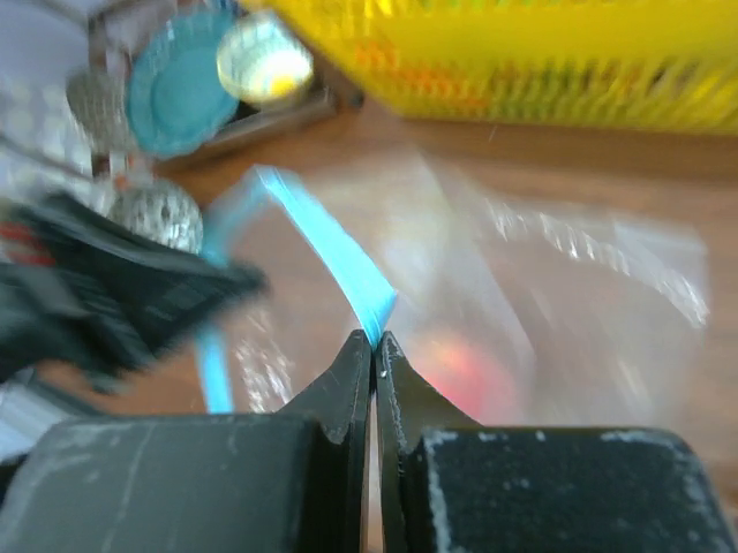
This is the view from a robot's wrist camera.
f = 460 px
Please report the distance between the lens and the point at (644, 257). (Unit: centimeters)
37.2 centimeters.
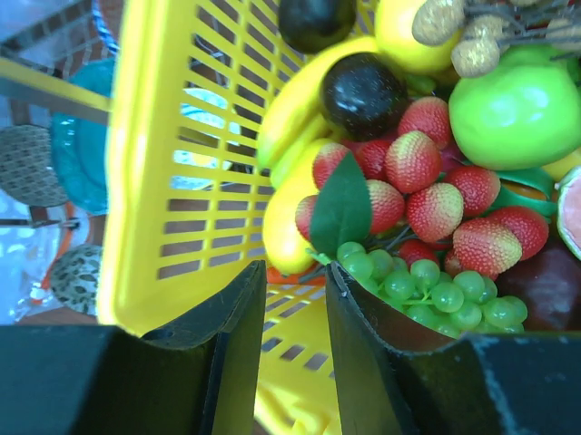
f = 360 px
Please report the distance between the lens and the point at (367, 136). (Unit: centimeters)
26.8 centimeters.
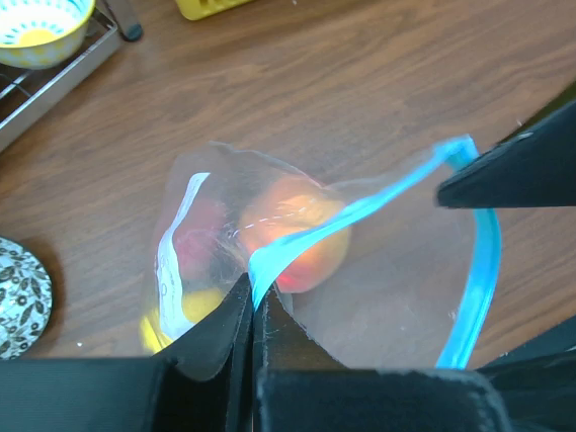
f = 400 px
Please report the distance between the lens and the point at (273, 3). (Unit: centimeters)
43.1 centimeters.
